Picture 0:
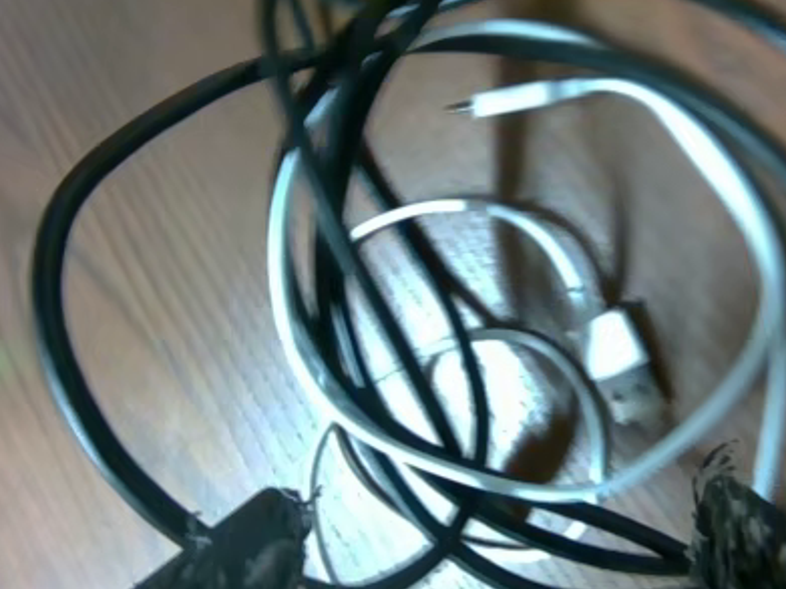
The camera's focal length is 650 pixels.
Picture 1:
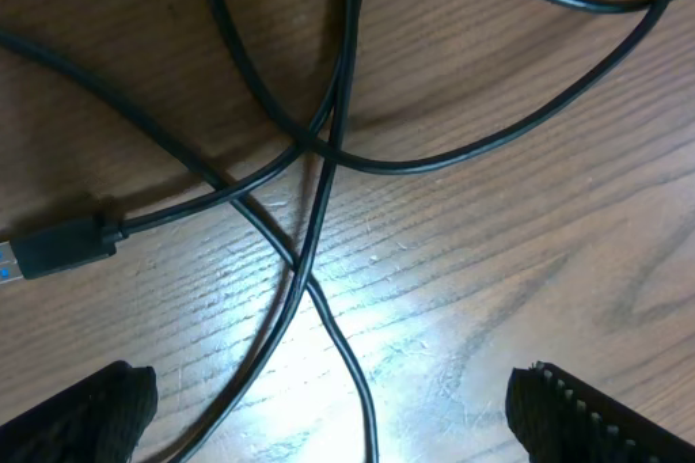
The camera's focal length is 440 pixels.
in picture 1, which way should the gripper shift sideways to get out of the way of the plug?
right
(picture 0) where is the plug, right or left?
right
